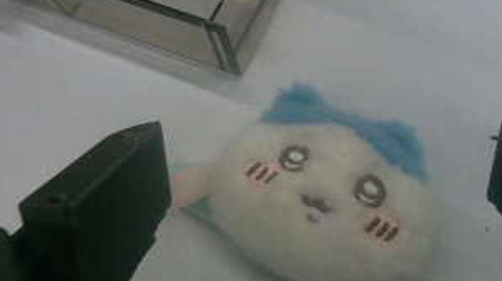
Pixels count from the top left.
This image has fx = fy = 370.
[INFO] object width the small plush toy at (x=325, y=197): 6 centimetres.
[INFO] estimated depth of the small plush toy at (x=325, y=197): 9 centimetres.
